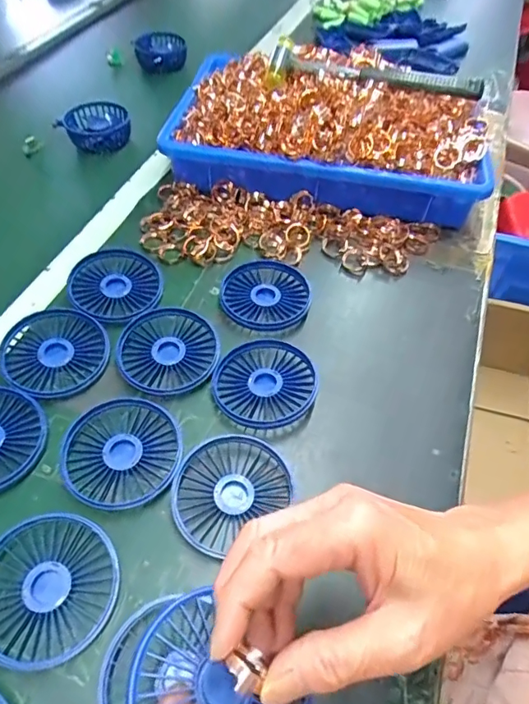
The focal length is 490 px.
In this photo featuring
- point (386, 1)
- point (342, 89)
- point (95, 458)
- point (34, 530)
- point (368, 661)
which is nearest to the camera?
point (368, 661)

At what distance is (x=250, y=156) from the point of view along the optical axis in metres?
0.524

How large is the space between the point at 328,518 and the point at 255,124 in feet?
1.466

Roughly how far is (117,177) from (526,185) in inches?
40.10

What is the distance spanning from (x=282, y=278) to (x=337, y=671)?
13.93 inches

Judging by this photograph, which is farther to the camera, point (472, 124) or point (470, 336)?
point (472, 124)

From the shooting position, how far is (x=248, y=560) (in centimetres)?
21.2

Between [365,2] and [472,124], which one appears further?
[365,2]

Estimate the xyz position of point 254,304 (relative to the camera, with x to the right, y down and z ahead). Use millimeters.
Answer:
(-10, -45, 469)

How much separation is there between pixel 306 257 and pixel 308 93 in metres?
0.188

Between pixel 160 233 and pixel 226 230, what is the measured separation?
72mm

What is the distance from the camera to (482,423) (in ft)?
2.690

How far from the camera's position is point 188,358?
0.428m

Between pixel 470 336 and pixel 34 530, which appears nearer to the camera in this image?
pixel 34 530

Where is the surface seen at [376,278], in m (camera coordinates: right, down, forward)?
(0.117, -0.077, 0.509)

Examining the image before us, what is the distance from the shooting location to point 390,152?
518 millimetres

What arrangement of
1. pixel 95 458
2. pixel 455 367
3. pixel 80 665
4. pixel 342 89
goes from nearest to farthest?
1. pixel 80 665
2. pixel 95 458
3. pixel 455 367
4. pixel 342 89

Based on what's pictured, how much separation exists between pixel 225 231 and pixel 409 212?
210mm

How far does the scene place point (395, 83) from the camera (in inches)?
21.00

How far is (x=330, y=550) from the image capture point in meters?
0.210

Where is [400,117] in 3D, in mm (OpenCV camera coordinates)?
(149, -257, 535)

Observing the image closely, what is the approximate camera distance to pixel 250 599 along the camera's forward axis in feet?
0.676

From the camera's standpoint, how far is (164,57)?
0.805 m
